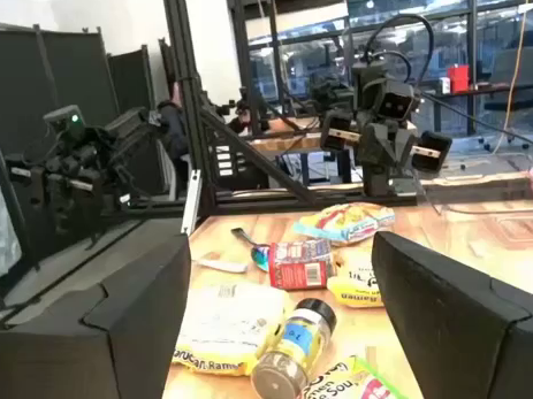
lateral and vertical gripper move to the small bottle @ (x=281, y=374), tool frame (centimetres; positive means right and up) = [1.0, -18.3]
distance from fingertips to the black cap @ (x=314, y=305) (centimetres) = 27.8
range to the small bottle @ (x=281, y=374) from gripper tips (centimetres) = 22.5
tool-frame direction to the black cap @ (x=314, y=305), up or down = down
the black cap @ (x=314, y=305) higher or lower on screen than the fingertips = lower
